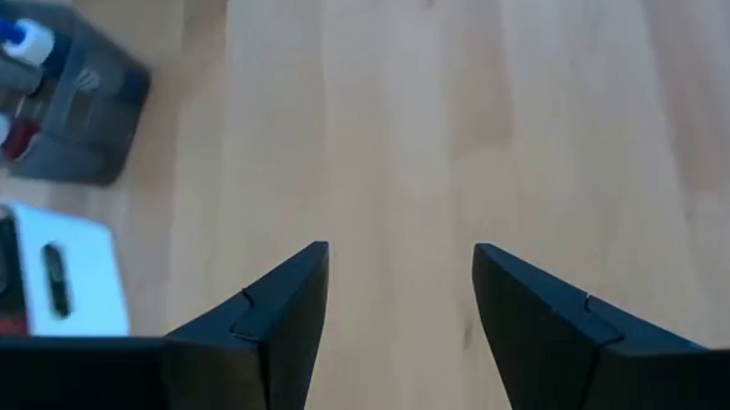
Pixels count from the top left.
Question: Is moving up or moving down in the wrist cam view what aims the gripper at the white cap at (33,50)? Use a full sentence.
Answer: In the wrist camera image, pointing straight at the white cap at (33,50) requires the gripper to move up.

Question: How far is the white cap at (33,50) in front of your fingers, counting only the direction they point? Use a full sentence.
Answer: Measured along the approach axis, the fingertips are short of the white cap at (33,50) by 0.206 metres.

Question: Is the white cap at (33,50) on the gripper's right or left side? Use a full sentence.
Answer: To grasp the white cap at (33,50), the jaws have to slide left.

